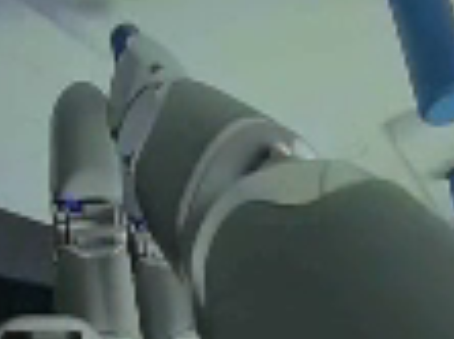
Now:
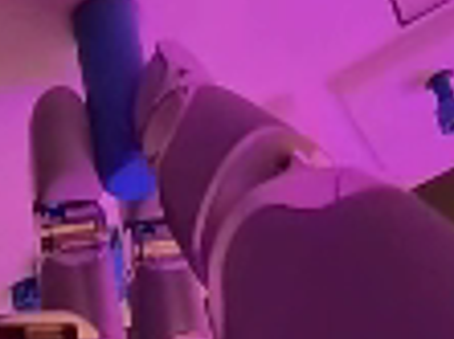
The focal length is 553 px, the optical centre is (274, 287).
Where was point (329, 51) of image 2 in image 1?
out of view
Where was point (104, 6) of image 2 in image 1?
out of view
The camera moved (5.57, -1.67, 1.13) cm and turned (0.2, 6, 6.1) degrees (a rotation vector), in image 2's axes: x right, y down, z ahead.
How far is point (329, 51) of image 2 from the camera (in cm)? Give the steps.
Match in image 1: out of view, so can't triangulate
Estimated depth ≈ 19.2 cm
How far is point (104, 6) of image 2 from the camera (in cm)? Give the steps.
Match in image 1: out of view, so can't triangulate
Estimated depth ≈ 13.0 cm
